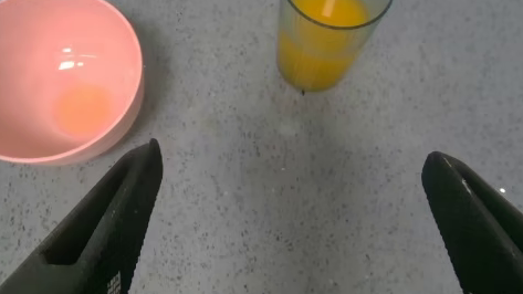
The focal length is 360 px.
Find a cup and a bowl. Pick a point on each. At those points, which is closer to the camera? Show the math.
Cup: at (334, 28), depth ~ 25.2 cm
Bowl: at (41, 72), depth ~ 32.1 cm
Comparison: 25.2 < 32.1
Closer: cup
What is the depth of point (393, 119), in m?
0.35
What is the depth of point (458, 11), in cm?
38.6
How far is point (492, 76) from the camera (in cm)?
36.7
